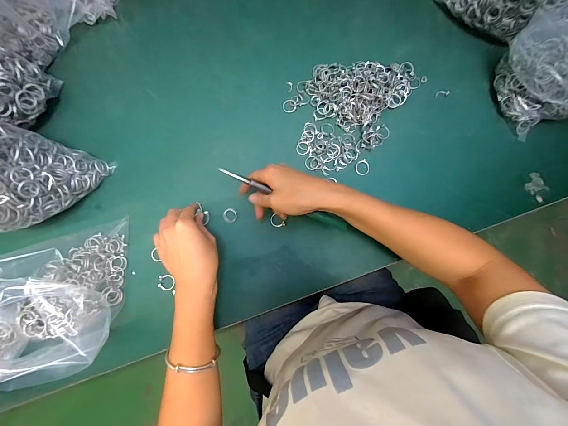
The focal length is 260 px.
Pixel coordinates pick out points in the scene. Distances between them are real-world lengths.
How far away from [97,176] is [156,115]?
136 millimetres

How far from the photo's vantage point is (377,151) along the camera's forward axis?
418 millimetres

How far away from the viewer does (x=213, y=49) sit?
1.519ft

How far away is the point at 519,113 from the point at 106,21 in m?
0.70

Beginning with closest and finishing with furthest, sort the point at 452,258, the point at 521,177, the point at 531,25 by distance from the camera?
the point at 452,258 → the point at 531,25 → the point at 521,177

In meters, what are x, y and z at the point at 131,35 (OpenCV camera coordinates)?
(-0.267, -0.310, 0.461)

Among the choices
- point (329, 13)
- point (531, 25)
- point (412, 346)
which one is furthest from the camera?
point (329, 13)

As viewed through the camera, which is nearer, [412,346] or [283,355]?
[412,346]

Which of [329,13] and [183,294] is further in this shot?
[329,13]

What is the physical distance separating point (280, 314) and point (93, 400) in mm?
1081

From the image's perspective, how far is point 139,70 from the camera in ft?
1.49

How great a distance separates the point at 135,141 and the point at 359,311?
45.4cm

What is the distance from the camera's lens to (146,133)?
1.434 ft

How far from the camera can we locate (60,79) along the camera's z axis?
0.45 metres

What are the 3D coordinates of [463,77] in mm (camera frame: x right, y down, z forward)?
(292, -221, 429)

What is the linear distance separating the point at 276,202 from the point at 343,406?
7.92 inches

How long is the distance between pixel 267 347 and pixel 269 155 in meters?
0.34

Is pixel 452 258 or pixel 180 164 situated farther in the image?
pixel 180 164

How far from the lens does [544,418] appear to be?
0.16 meters

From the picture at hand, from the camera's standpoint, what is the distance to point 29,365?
0.31 meters

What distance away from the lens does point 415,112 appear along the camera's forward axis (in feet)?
1.41

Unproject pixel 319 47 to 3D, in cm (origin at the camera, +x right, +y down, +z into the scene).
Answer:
(6.2, -28.8, 46.0)

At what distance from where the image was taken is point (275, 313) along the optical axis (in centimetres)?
49.2
